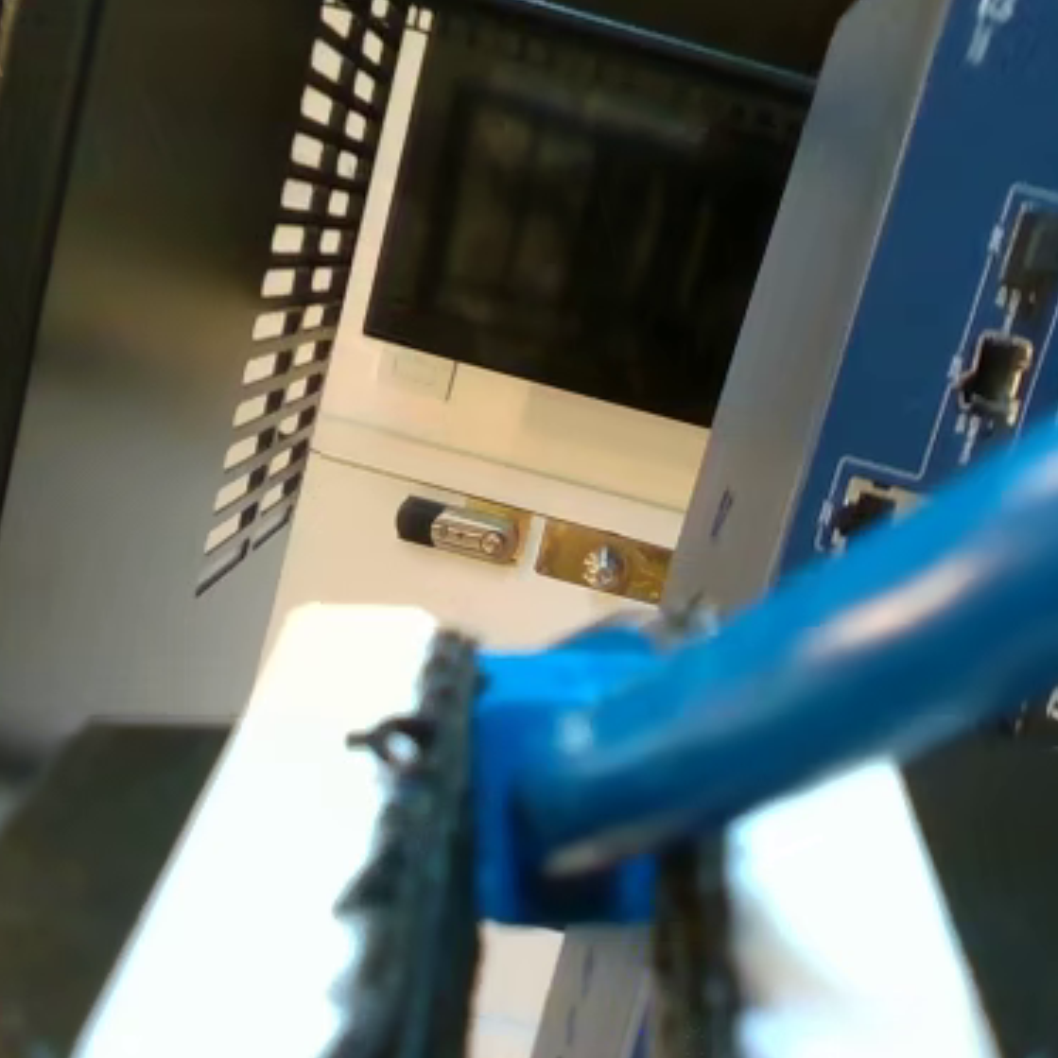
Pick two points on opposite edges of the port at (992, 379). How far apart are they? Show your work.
Actual size ≈ 1.7 cm
Endpoints: (983, 419), (1004, 333)
Size in pixels = sqrt((1004 - 983)^2 + (419 - 333)^2) = 89 px
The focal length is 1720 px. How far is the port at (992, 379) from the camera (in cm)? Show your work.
Depth = focal length * actual size / size in pixels = 1720 * 1.7 / 89 = 32.9 cm
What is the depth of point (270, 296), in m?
0.579
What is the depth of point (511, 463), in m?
2.984
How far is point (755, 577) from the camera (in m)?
0.362
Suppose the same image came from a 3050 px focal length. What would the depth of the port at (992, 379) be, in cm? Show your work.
Depth = focal length * actual size / size in pixels = 3050 * 1.7 / 89 = 58.3 cm
